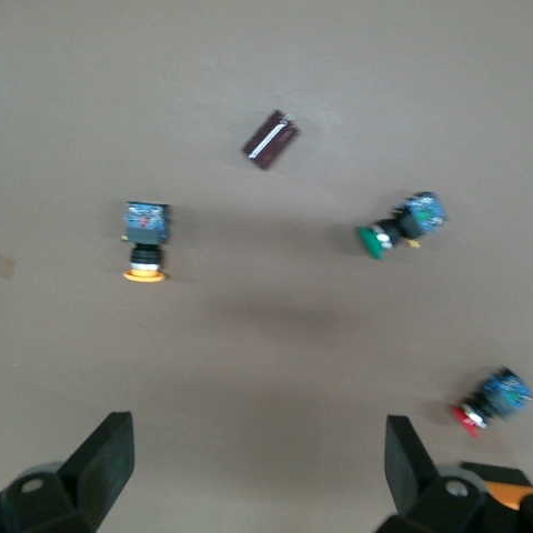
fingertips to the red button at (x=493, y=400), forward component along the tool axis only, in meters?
0.277 meters.
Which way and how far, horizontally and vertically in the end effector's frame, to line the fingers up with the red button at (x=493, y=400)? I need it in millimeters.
Right 228 millimeters, down 114 millimeters.
